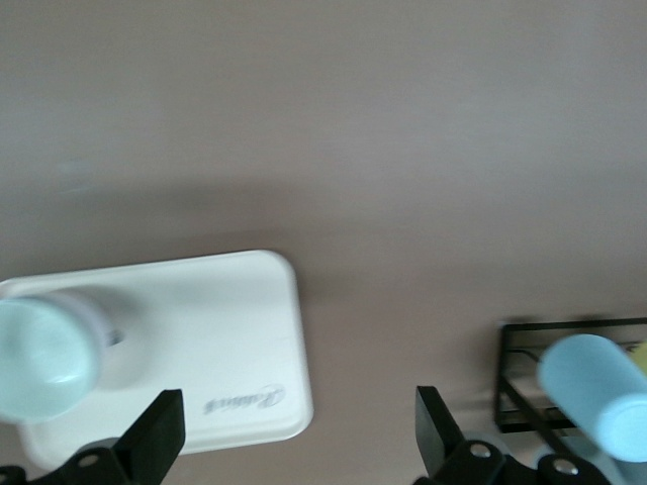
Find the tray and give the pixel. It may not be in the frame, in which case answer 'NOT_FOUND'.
x=201, y=344
